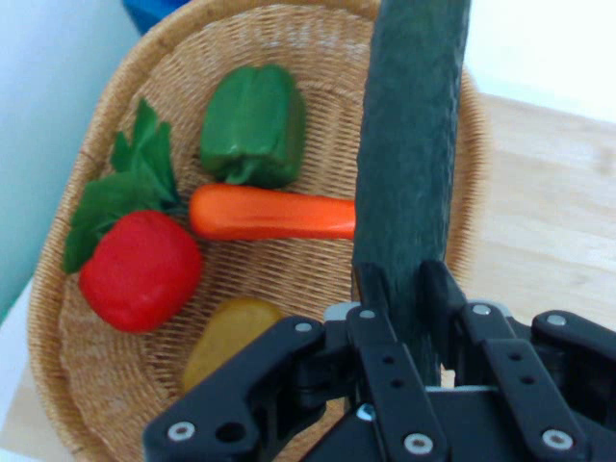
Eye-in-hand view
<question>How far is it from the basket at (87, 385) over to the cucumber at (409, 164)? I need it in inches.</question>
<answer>The distance is about 11.7 inches.</answer>
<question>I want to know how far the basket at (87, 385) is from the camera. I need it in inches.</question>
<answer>Depth: 15.4 inches.</answer>
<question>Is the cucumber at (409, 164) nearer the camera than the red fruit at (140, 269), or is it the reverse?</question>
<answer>The cucumber is closer to the camera.</answer>
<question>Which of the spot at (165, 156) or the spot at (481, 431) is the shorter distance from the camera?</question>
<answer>That would be the spot at (481, 431).</answer>
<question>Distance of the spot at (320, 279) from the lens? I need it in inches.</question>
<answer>17.0 inches.</answer>
